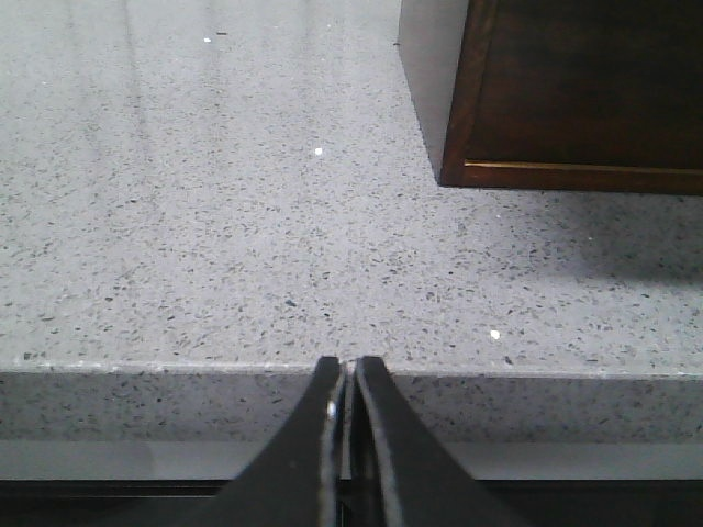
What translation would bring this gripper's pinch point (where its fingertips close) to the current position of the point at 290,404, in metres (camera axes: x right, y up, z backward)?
(-0.021, -0.023, -0.071)

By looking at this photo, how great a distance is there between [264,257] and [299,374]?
64 millimetres

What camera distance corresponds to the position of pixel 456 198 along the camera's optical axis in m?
0.27

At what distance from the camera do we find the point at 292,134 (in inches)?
12.95

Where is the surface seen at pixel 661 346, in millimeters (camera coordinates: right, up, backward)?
(112, -38, -198)

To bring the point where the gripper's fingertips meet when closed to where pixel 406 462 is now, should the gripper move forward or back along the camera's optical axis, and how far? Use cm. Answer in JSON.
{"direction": "back", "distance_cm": 4.2}

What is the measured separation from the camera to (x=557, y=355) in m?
0.19

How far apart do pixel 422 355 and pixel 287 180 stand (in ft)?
0.43

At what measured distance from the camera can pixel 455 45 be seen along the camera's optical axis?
0.25m

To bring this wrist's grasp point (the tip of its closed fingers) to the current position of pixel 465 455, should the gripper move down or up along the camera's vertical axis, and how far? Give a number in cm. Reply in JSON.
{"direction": "down", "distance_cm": 4.6}

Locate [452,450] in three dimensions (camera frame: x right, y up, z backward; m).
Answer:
(0.037, -0.078, -0.202)

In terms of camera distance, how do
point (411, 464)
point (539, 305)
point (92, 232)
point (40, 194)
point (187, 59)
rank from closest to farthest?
point (411, 464), point (539, 305), point (92, 232), point (40, 194), point (187, 59)

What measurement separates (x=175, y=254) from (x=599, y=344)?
16.9 centimetres

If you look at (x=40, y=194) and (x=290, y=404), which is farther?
(x=40, y=194)

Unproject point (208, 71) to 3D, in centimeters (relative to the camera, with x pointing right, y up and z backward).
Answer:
(-10.8, 12.7, -40.8)

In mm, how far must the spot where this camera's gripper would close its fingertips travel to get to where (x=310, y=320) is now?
85

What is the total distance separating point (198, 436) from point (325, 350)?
5.6cm

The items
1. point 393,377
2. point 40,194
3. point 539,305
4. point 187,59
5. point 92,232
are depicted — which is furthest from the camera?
point 187,59

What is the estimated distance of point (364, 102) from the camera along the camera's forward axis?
0.38 m

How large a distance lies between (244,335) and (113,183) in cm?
12.7

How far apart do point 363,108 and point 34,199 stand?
20.5cm

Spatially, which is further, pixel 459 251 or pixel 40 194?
pixel 40 194

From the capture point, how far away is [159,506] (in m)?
0.20

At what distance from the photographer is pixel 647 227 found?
0.855 ft

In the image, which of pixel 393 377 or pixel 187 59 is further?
pixel 187 59

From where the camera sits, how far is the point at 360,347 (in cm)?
19.0

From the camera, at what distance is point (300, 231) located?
9.67 inches
